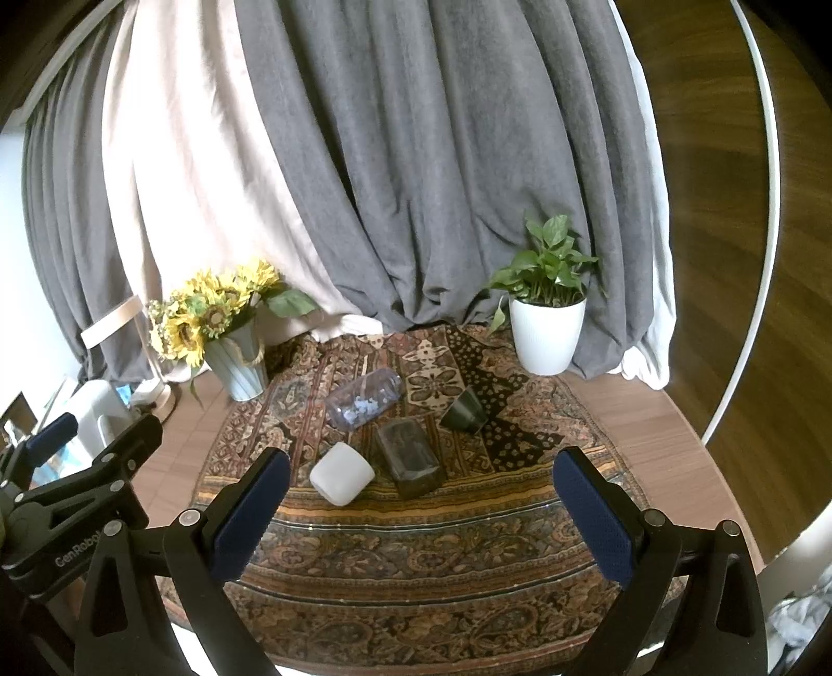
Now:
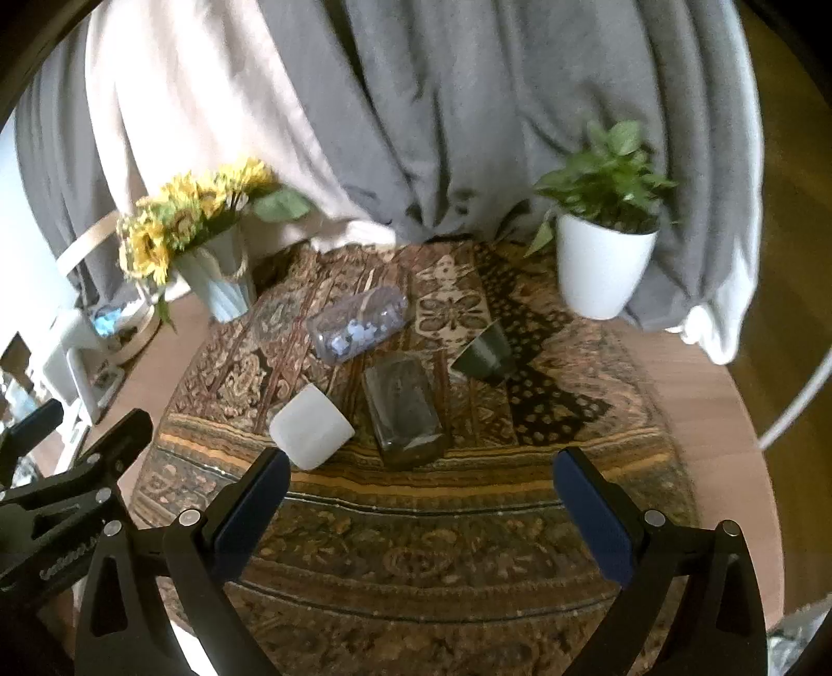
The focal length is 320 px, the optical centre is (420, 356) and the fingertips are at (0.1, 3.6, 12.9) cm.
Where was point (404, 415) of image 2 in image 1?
[410, 458]
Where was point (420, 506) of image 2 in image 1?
[429, 521]
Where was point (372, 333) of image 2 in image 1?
[376, 405]
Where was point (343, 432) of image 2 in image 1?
[367, 475]
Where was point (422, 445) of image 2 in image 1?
[427, 475]
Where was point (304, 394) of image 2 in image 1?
[335, 449]
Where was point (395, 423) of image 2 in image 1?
[405, 464]
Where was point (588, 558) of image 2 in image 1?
[561, 542]
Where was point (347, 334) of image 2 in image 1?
[354, 407]
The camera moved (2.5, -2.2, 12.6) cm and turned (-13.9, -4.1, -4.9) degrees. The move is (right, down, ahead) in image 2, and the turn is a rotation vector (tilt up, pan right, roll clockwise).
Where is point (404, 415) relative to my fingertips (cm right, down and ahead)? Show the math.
In image 1: (410, 458)
Lens distortion: too large to triangulate
Depth ≈ 28.6 cm
Right of the camera = (x - centre x) × depth / focal length = (404 - 420) × 28.6 / 320 = -1.4 cm
Down from the camera = (y - centre y) × depth / focal length = (415 - 356) × 28.6 / 320 = 5.3 cm
From the fingertips = (right, down, depth) - fingertips = (-1.4, 5.3, 28.6) - (0.1, 3.6, 12.9) = (-1.5, 1.7, 15.7) cm
Would the fingertips close on that exact spot? no
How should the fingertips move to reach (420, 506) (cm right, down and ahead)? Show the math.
In image 1: (429, 521)
Lens distortion: too large to triangulate
Depth ≈ 26.7 cm
Right of the camera ≈ 0.0 cm
Down from the camera ≈ 13.6 cm
From the fingertips = (right, down, depth) - fingertips = (0.0, 13.6, 26.7) - (0.1, 3.6, 12.9) = (-0.1, 10.0, 13.8) cm
Would the fingertips close on that exact spot? no
